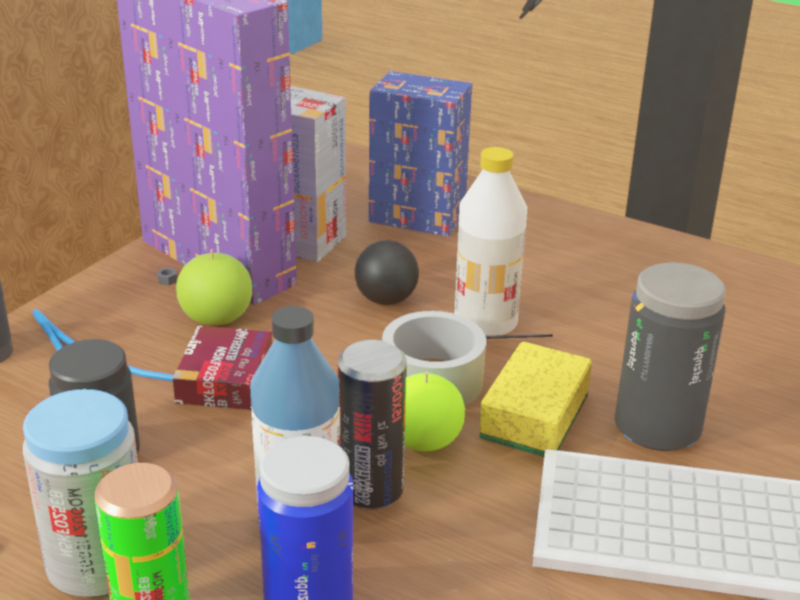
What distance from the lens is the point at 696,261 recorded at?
130.0 cm

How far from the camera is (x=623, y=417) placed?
39.97 inches

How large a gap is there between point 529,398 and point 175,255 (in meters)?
0.47

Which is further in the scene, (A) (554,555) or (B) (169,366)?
(B) (169,366)

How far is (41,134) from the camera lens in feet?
4.80

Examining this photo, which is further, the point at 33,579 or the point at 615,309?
the point at 615,309

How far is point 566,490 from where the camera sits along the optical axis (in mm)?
940

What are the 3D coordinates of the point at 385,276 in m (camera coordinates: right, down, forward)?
(-0.014, -0.023, 1.166)

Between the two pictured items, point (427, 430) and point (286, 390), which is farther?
point (427, 430)

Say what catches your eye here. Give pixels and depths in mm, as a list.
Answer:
- can [373,420]: 889 mm
- bottle [491,246]: 1109 mm

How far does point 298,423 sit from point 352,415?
2.49 inches

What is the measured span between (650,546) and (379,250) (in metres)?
0.43

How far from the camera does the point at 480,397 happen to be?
1074 millimetres

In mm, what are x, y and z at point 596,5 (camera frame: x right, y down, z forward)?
(854, -1281, 5082)

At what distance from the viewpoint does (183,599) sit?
79.9 cm

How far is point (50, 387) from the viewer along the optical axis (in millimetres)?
939

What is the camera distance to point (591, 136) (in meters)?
3.86

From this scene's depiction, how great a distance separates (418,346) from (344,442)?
223 mm
